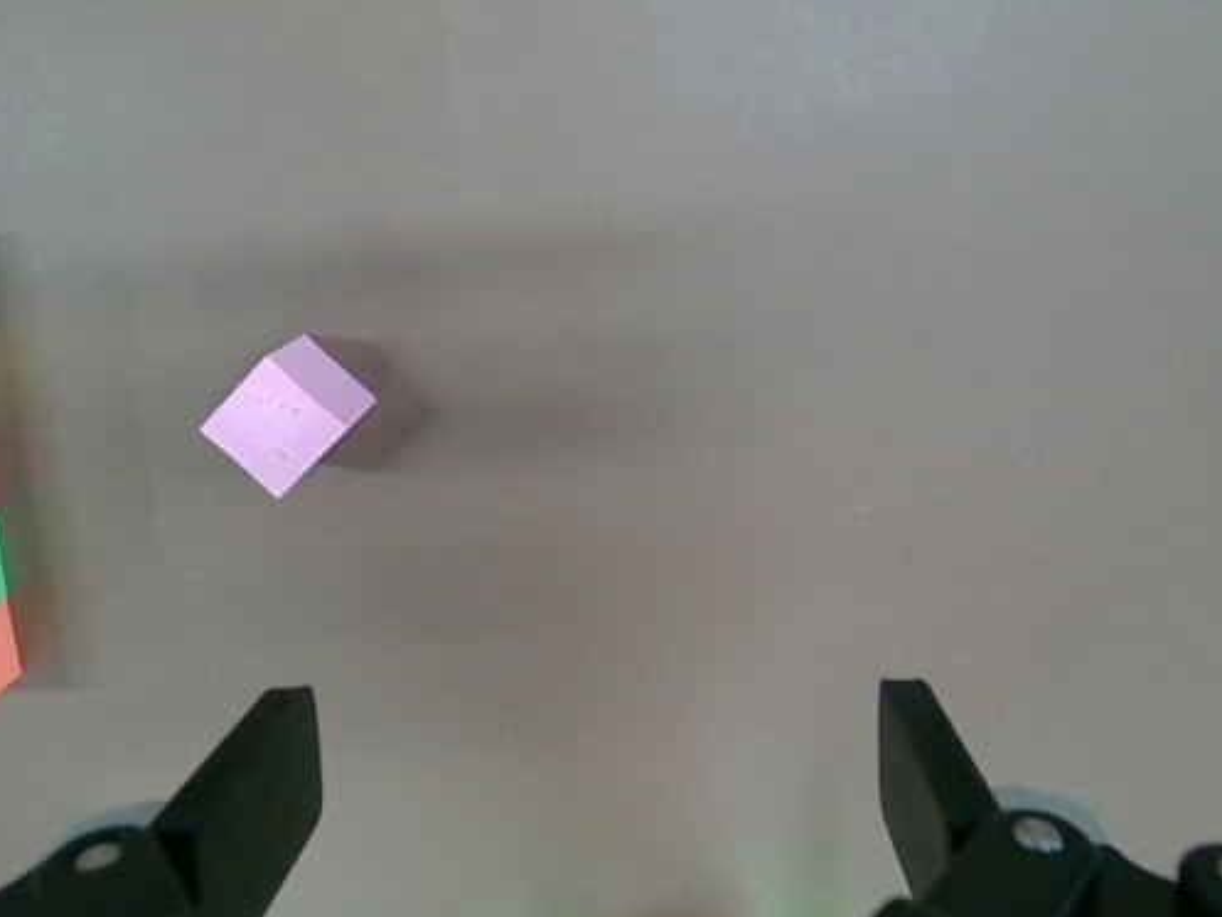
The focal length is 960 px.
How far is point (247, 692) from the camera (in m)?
0.646
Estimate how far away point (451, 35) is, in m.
0.544
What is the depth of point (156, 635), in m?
0.637
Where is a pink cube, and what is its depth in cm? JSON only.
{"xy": [293, 409], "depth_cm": 53.5}
